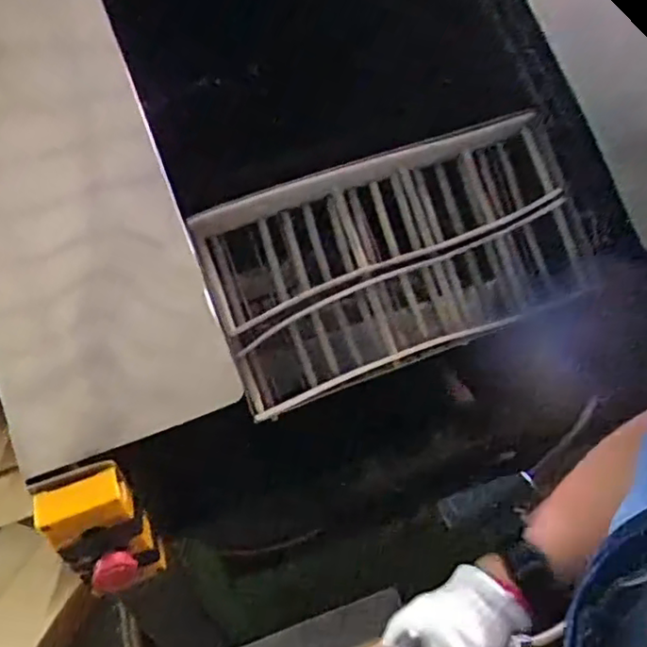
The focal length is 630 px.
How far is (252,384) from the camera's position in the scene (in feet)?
2.23

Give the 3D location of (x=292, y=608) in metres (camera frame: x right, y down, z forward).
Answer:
(-0.036, 0.333, 0.741)

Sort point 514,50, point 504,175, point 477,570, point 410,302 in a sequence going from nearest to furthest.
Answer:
point 477,570
point 514,50
point 410,302
point 504,175

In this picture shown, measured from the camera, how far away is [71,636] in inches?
48.66

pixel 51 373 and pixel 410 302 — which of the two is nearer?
pixel 51 373

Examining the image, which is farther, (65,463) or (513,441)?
(513,441)

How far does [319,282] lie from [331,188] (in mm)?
120

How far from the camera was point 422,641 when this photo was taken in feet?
1.39

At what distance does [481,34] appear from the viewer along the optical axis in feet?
1.86

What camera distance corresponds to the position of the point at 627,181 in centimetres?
69.8

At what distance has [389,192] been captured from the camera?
77.3 centimetres

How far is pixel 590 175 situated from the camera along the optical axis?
70.7cm

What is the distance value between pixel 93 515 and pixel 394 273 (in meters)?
0.39

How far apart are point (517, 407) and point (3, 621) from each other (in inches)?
46.66

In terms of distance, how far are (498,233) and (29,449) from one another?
531 mm

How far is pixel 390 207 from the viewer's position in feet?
2.58

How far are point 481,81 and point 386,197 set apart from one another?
177 mm

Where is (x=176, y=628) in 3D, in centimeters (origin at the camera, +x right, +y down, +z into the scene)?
(-17.2, 35.8, 74.5)

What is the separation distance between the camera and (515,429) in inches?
32.34

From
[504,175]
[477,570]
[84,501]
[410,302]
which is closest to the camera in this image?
[477,570]

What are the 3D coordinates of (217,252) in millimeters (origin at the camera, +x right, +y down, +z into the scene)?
(-119, -80, 710)

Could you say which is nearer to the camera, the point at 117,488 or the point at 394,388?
the point at 117,488

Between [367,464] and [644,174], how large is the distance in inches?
18.69
